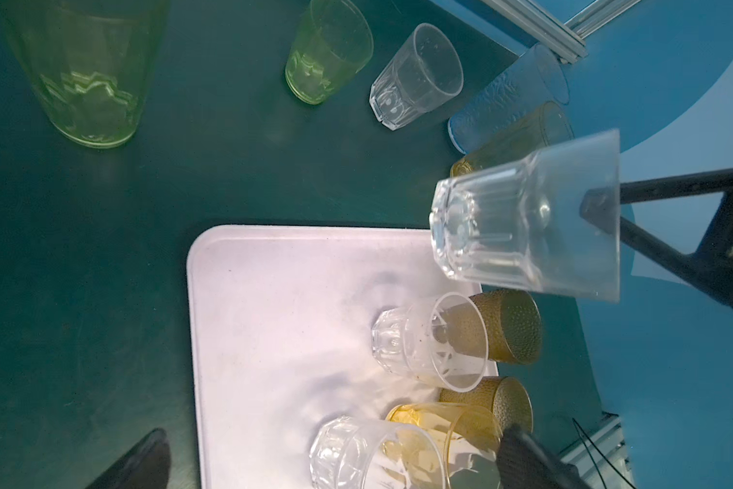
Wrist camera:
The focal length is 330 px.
The distance from the camera to the pale lilac tray seen at (269, 310) is 29.8 centimetres.
Compared with the jaws, the pale lilac tray seen at (269, 310) is off to the left.
